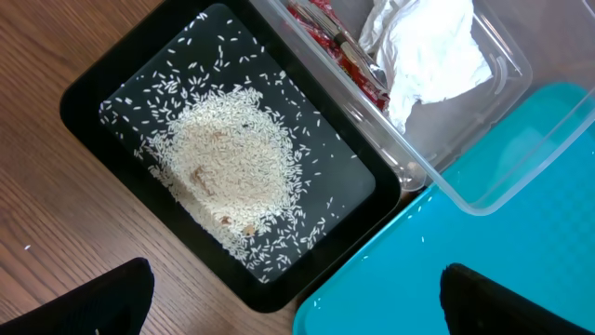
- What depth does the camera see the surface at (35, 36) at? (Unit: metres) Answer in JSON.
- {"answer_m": 0.283}
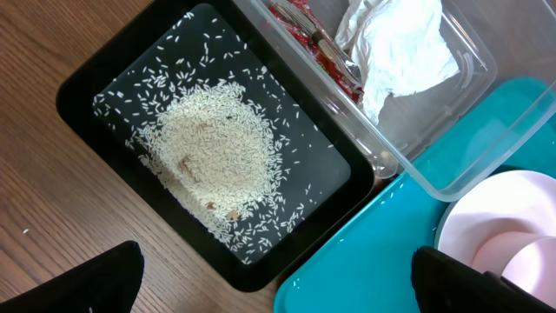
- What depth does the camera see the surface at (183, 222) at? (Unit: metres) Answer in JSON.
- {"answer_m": 0.306}
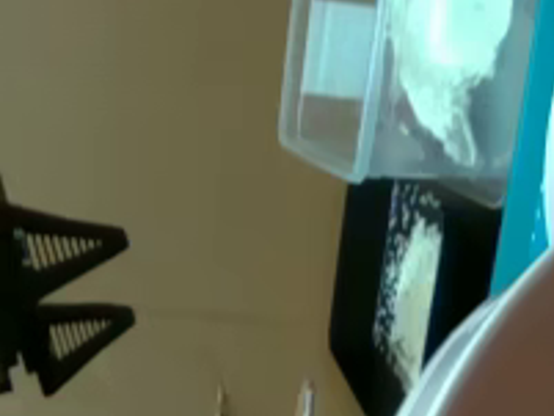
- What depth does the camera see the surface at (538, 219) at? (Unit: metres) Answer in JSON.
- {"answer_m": 0.484}
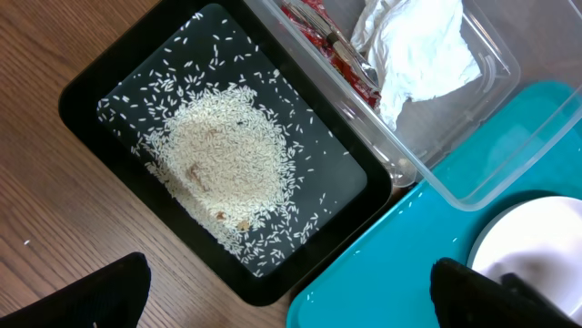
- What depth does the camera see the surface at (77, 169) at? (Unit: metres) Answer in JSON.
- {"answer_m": 0.299}
